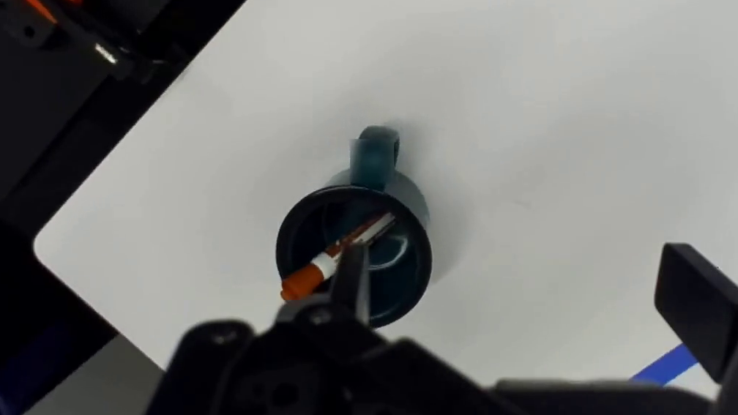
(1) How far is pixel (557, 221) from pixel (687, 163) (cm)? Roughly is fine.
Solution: 11 centimeters
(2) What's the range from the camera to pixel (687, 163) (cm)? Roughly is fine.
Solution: 40 centimeters
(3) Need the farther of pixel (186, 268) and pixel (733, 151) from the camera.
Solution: Pixel (186, 268)
